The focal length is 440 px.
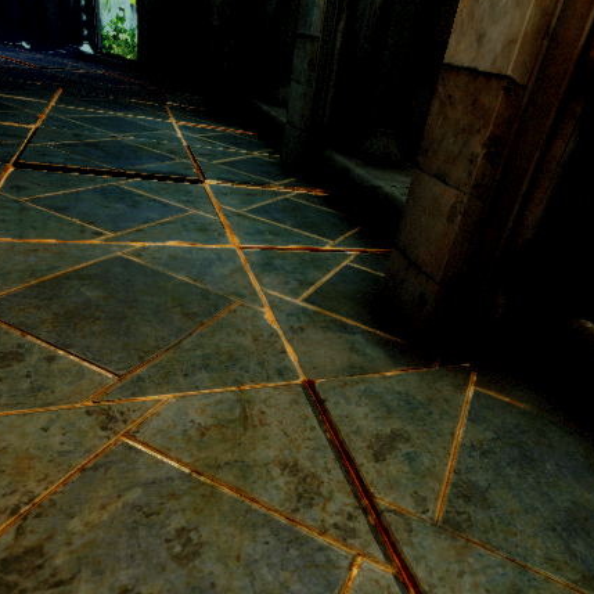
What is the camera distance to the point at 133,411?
1.21 meters

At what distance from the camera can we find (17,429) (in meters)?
1.11

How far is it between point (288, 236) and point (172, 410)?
1533 mm

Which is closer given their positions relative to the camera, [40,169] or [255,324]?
[255,324]

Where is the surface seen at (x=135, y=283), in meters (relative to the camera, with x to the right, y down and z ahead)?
(-0.63, -0.05, 1.85)

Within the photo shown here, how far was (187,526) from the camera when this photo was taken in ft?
3.05

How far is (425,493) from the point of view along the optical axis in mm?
1069

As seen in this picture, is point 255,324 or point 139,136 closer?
point 255,324

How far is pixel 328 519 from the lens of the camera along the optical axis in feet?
3.19

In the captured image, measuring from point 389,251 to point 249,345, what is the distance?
136 centimetres

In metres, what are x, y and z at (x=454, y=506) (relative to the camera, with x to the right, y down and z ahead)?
(0.40, 0.53, 1.04)

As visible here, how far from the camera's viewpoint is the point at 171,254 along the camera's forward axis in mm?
2136

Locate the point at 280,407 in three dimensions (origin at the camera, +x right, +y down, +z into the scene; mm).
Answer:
(-43, 327, 1285)

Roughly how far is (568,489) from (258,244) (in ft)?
5.85

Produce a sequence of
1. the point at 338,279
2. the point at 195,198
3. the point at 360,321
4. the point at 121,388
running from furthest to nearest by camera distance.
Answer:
the point at 195,198 > the point at 338,279 > the point at 360,321 > the point at 121,388

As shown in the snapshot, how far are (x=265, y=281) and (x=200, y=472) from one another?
3.65 ft

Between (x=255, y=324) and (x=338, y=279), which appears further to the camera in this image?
(x=338, y=279)

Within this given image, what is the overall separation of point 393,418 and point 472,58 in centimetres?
115

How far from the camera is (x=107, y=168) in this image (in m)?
3.09

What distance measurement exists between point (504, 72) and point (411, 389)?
999 millimetres

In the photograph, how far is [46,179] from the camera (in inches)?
110

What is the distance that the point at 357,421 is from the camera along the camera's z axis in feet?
4.18

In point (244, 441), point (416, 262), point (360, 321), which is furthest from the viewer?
point (360, 321)
